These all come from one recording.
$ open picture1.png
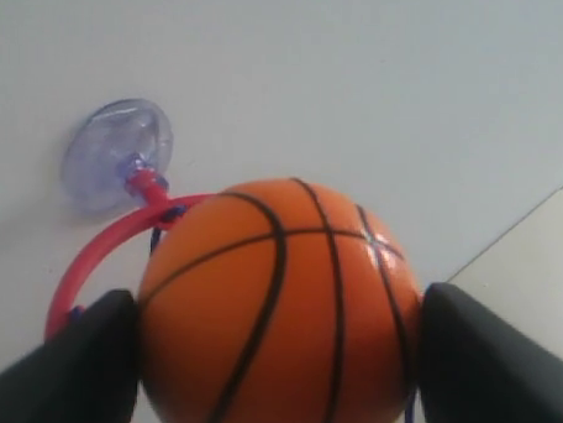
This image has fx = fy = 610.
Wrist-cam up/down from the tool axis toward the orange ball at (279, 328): up
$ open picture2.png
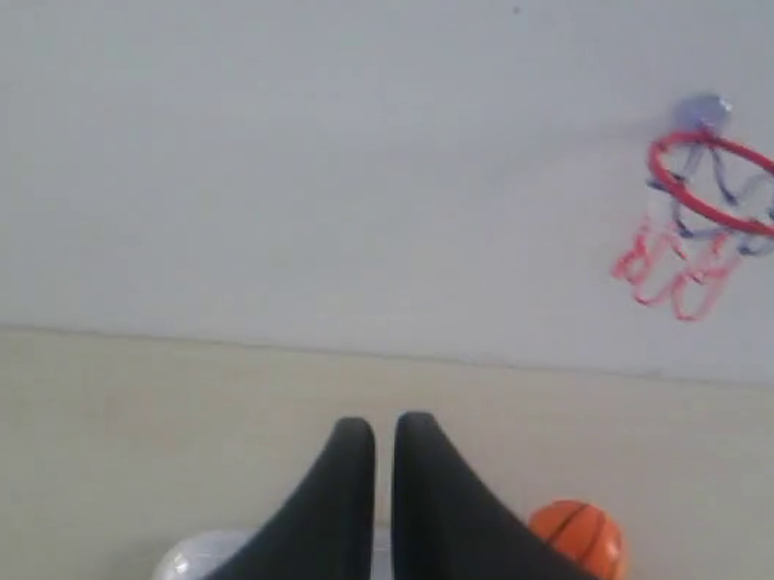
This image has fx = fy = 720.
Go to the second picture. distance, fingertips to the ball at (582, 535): 32.0 cm
